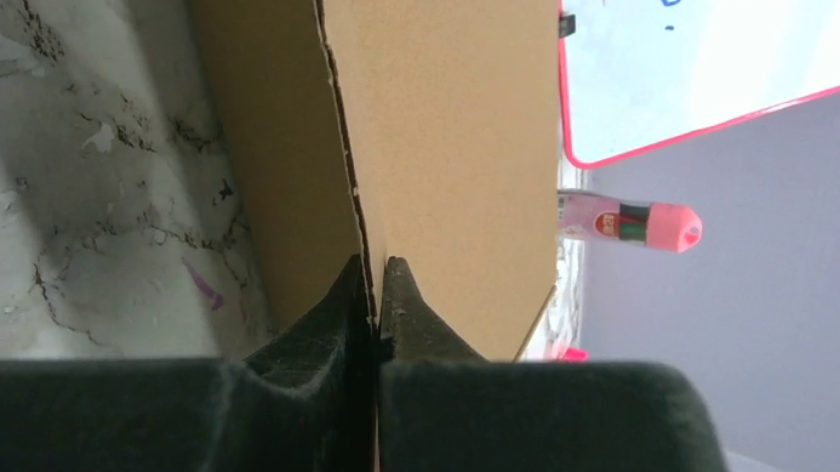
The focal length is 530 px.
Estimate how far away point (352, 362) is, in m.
0.075
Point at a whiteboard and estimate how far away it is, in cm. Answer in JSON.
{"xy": [735, 3], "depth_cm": 40.0}
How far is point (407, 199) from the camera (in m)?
0.191
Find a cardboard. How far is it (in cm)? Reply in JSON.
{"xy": [373, 9], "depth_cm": 16.7}
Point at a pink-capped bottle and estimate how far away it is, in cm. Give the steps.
Location: (660, 226)
Opposite edges: (625, 242), (631, 202)
Size in the image = sqrt((631 - 625)**2 + (242 - 202)**2) = 40 px
Actual size ~ 3.6 cm
Distance = focal length * actual size / size in the image = 530 * 3.6 / 40 = 47.7 cm
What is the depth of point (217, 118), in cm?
17.5
